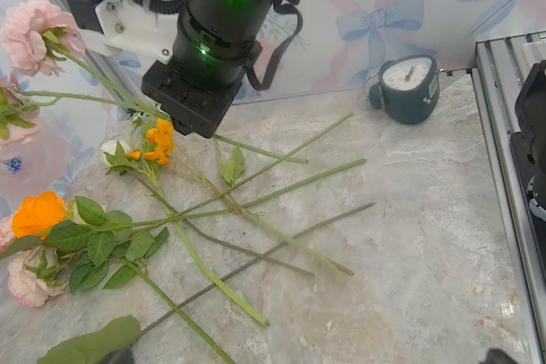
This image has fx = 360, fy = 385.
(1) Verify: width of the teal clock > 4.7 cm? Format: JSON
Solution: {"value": true}
